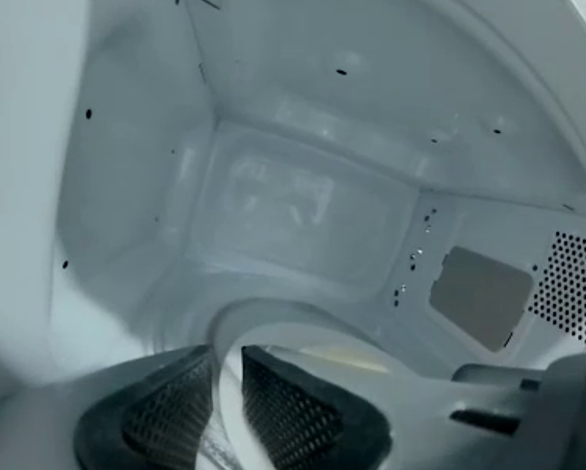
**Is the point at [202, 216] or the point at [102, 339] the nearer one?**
point at [102, 339]

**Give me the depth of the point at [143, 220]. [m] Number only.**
0.152

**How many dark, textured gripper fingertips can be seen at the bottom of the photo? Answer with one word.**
Two

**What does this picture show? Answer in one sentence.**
It shows a gripper with dark, textured fingers at the edge of a white, rounded object inside what looks like a microwave.

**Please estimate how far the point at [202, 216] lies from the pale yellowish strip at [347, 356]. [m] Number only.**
0.208

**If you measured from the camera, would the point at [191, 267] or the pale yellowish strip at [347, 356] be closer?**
pale yellowish strip at [347, 356]

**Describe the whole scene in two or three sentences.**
The view looks into a pale, box-like cavity that appears to be the inside of a microwave, with a beige-grey panel and a patch of small holes on the right wall. At the bottom, two dark, textured gripper fingers are on either side of the edge of a white, curved object. The smooth walls have a few small dark holes or spots.

